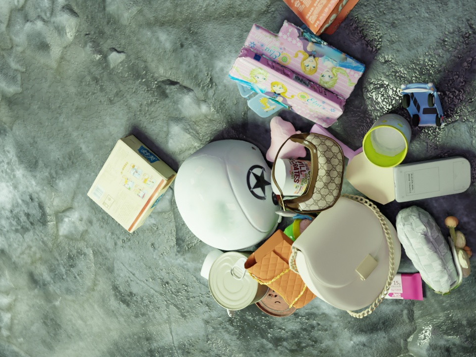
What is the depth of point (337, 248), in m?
0.90
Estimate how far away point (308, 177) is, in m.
0.87
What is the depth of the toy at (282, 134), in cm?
97.3
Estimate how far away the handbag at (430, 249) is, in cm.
92.0
